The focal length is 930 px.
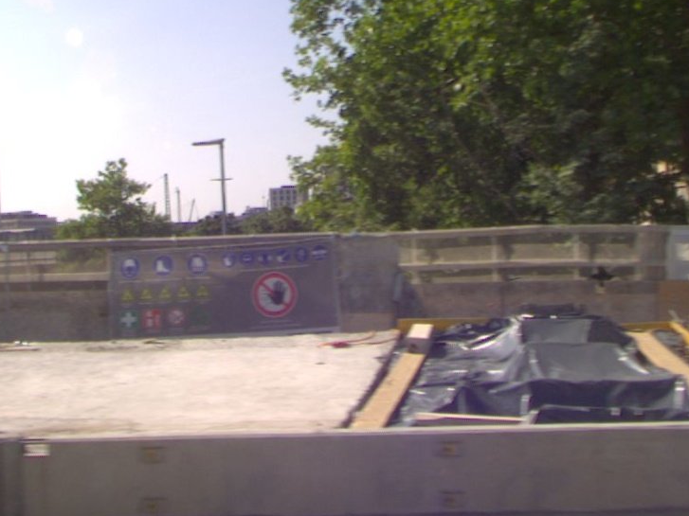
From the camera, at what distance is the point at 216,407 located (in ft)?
28.5

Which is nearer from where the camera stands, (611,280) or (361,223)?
(361,223)

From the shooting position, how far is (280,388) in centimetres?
944

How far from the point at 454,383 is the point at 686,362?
2940 millimetres

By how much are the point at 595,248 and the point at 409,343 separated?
15.0 ft

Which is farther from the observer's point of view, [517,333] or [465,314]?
[465,314]

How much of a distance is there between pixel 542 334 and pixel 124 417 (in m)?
5.23

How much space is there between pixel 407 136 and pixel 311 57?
134 inches

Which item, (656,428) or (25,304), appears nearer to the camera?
(656,428)

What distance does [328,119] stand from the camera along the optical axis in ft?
65.8

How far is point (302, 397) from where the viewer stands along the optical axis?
29.9 ft

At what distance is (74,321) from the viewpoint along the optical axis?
13954mm

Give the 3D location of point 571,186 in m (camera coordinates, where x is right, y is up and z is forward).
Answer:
(3.60, 1.10, 15.34)

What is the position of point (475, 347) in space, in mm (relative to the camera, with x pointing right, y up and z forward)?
(1596, -1079, 11756)

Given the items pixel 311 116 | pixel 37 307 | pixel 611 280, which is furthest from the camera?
pixel 311 116

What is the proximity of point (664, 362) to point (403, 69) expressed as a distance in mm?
10758

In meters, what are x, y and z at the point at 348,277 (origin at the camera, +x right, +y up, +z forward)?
(0.04, -0.29, 14.22)

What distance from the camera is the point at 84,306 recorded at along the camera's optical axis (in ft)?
45.8

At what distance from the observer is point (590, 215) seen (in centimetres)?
1587

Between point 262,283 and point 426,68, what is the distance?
6974 mm

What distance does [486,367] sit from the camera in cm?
1052

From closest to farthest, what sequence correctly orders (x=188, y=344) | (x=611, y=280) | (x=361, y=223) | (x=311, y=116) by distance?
(x=188, y=344)
(x=361, y=223)
(x=611, y=280)
(x=311, y=116)

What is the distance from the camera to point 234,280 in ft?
46.1
